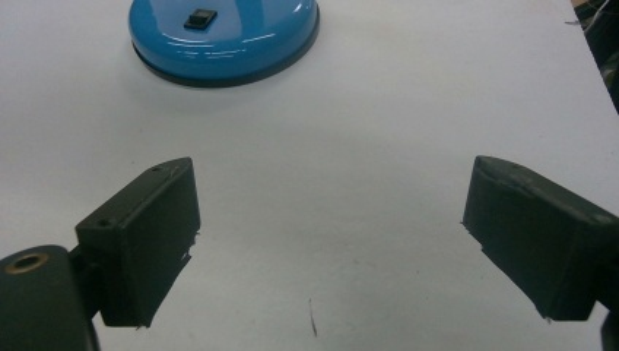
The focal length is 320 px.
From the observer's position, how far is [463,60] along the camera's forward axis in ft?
0.73

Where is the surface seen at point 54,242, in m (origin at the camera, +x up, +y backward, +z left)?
(-0.034, -0.159, 0.128)

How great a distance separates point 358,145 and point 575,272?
0.13 metres

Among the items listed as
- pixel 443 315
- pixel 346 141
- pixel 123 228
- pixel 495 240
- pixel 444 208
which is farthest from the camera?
pixel 346 141

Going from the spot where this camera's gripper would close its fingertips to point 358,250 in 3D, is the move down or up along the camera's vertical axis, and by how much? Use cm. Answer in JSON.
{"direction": "down", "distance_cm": 2.9}

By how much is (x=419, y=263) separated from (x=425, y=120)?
9.0cm

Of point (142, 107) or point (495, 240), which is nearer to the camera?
point (495, 240)

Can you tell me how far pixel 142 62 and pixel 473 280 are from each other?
0.25 metres

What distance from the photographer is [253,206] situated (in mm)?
166

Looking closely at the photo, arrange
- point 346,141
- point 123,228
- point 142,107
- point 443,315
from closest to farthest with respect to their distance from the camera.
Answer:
point 123,228
point 443,315
point 346,141
point 142,107

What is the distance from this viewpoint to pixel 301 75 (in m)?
0.22

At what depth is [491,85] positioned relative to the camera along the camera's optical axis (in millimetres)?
208

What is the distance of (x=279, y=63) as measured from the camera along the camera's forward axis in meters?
0.22

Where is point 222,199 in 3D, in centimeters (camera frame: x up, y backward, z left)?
(-1.3, -16.9, 4.6)

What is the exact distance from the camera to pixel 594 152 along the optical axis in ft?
0.58

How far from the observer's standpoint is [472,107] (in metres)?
0.20

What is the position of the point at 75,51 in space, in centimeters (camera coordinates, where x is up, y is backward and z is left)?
(9.4, -24.1, 17.9)

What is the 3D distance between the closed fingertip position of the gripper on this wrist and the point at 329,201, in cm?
5.4

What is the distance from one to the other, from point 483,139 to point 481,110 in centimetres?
2.3

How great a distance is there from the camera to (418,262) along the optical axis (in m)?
0.15

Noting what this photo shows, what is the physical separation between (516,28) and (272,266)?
250 mm

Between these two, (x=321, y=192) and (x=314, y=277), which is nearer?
(x=314, y=277)

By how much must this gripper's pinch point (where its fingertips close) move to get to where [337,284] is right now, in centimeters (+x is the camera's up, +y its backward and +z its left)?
(-4.3, -3.1, -0.4)

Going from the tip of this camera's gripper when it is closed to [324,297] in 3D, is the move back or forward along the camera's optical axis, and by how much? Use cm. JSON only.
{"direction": "forward", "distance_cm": 2.8}

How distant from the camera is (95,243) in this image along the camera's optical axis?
0.06m

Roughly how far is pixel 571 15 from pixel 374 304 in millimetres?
275

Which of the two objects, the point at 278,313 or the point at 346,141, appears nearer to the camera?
the point at 278,313
